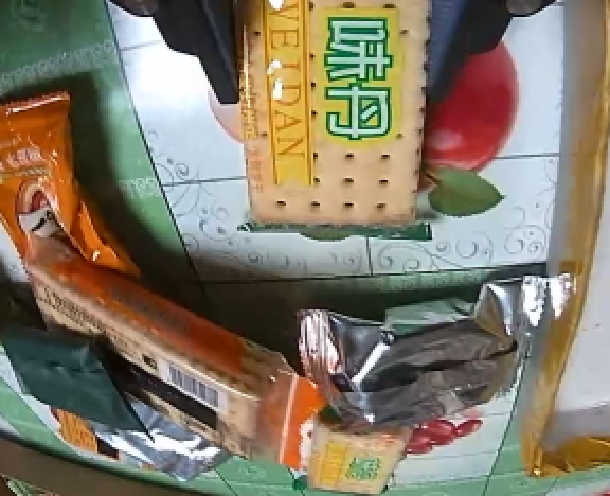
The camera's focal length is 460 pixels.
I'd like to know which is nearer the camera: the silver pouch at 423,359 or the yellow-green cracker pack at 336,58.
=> yellow-green cracker pack
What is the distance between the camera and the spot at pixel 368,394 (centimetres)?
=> 16.9
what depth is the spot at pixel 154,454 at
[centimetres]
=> 20.8
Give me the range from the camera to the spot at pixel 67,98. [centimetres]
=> 12.7
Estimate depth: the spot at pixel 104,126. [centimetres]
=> 14.3
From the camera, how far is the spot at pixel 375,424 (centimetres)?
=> 17.7
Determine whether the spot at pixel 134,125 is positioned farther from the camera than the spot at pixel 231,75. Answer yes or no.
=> Yes.
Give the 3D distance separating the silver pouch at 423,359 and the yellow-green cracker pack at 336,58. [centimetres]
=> 10.9
